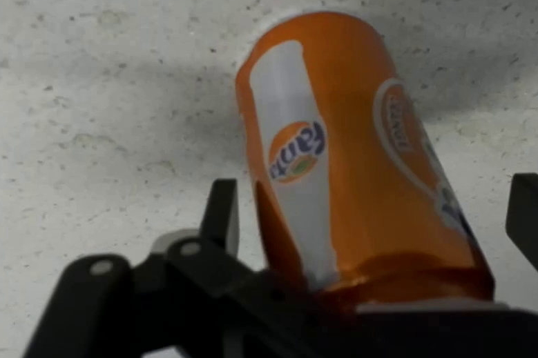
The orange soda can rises 97 mm from the counter.
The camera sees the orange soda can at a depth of 128 mm.
